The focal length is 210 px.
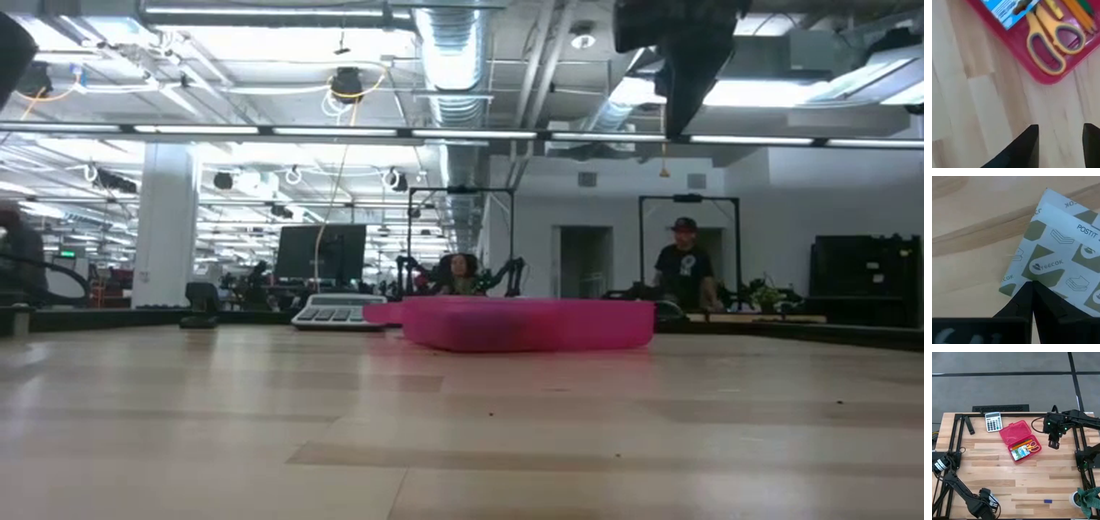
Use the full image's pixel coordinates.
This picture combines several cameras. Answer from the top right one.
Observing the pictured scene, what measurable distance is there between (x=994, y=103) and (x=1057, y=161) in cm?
13.0

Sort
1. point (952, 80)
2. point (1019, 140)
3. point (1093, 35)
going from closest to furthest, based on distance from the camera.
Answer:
point (1019, 140) → point (1093, 35) → point (952, 80)

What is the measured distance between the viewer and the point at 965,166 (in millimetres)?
329

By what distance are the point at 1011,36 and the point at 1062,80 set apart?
9.7 centimetres

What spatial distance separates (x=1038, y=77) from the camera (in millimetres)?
293

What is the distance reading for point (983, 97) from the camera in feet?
1.055

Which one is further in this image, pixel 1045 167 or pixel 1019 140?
pixel 1045 167

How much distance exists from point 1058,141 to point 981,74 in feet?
0.507

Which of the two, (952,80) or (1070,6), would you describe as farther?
(952,80)

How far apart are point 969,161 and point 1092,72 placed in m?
0.232

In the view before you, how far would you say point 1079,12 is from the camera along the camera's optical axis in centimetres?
28.7

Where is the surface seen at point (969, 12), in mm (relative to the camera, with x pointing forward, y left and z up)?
(319, 66, 104)

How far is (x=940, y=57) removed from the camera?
32.7 cm

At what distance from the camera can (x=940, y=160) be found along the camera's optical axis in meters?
0.334

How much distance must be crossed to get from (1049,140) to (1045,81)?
0.300 feet

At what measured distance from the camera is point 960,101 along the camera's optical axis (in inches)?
12.84

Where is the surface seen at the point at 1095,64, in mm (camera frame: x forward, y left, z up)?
(298, -116, 29)

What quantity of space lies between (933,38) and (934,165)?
0.195 m

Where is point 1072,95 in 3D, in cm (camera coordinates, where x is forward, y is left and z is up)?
(30.4, -8.3, -1.7)

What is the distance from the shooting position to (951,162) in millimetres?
332

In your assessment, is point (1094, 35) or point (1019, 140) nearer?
point (1019, 140)

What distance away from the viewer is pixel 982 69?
0.320 meters

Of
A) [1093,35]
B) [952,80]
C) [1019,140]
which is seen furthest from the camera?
[952,80]
